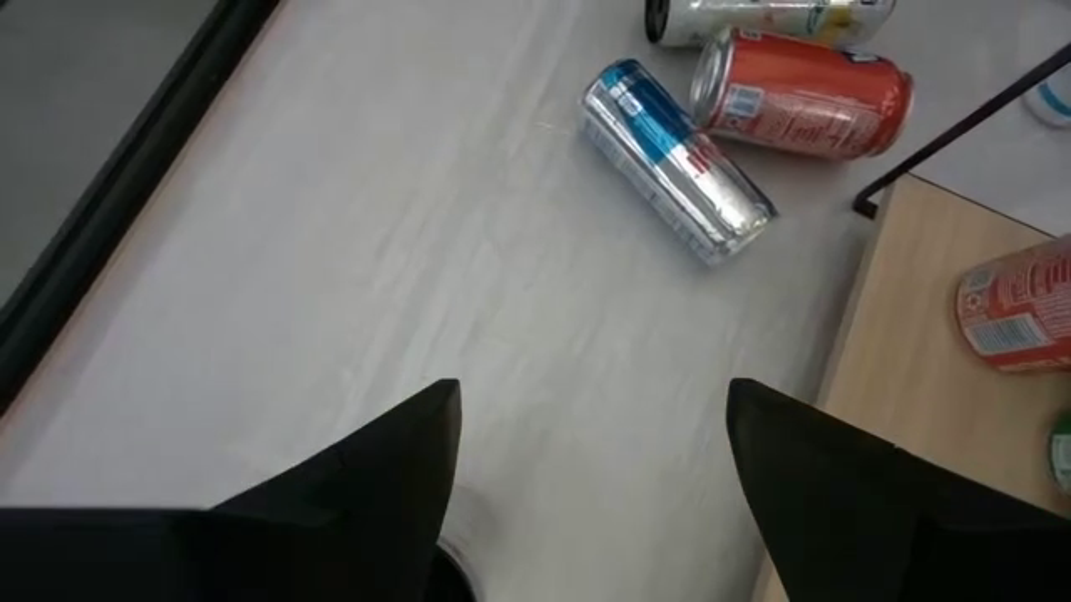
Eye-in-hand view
| the red can at (790, 94) longest visible dimension | 12.7 centimetres |
| depth to the red can at (790, 94) | 31.6 centimetres |
